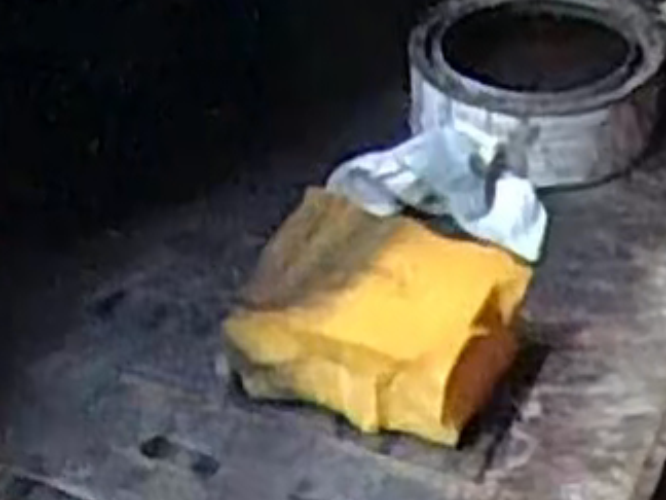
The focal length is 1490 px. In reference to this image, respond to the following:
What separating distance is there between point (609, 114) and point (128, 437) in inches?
9.46

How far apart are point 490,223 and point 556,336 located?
63 mm

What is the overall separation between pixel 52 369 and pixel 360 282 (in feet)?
0.41

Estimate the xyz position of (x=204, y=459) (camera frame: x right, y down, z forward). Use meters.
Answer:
(-0.045, 0.074, 0.529)

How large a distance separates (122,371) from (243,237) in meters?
0.08

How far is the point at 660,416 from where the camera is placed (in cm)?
54.8

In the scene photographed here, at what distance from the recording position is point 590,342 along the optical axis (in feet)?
1.87

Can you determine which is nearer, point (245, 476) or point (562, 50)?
point (245, 476)

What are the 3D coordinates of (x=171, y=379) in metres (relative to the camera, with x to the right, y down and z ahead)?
(-0.060, 0.049, 0.555)

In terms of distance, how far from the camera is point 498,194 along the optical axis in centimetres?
62.4

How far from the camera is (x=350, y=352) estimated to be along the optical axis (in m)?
0.52

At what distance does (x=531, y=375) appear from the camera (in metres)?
0.56

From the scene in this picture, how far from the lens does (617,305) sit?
0.59 meters

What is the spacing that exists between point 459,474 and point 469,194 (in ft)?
0.44

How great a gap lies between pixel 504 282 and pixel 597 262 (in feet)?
0.26

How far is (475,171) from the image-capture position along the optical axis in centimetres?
61.8

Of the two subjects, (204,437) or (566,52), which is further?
(566,52)

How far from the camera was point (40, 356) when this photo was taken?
563 millimetres

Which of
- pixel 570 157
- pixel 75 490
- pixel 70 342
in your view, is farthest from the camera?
pixel 570 157

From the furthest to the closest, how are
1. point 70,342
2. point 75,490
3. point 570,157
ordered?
point 570,157
point 70,342
point 75,490

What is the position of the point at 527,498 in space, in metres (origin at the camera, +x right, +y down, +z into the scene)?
(0.065, 0.084, 0.516)

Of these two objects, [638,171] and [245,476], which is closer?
[245,476]

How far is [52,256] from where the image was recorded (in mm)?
596
